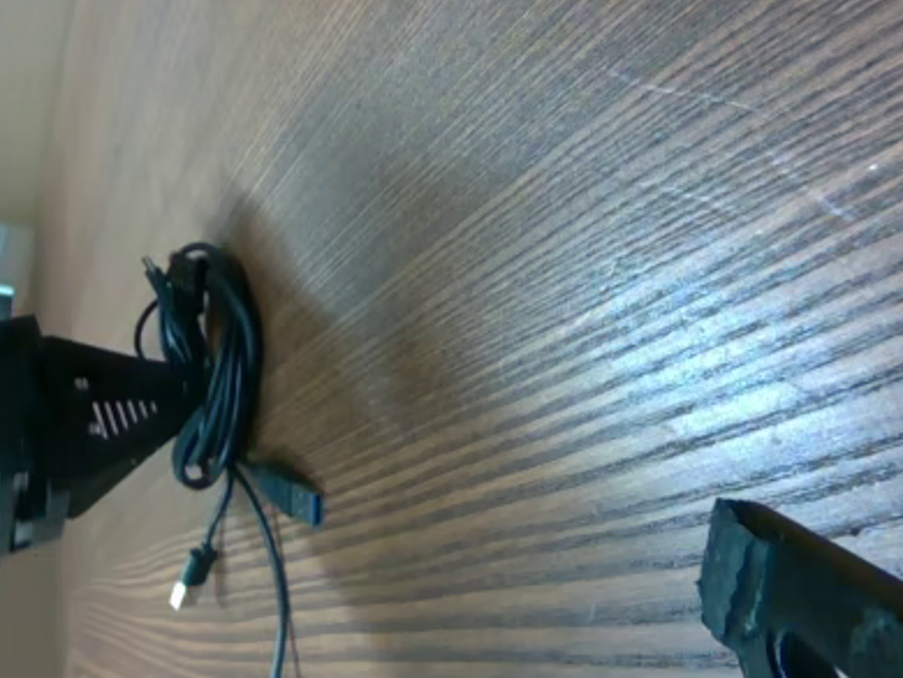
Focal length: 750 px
Relative to the jaws, the side-to-side position of the small plug near [200, 558] is 3.1 in left.
For the arm to point straight at the small plug near [200, 558], its up/down shift in the gripper's own frame is 8.5 in down.
Along the gripper's pointing direction, the small plug near [200, 558] lies ahead of the fingertips by 7.9 in.
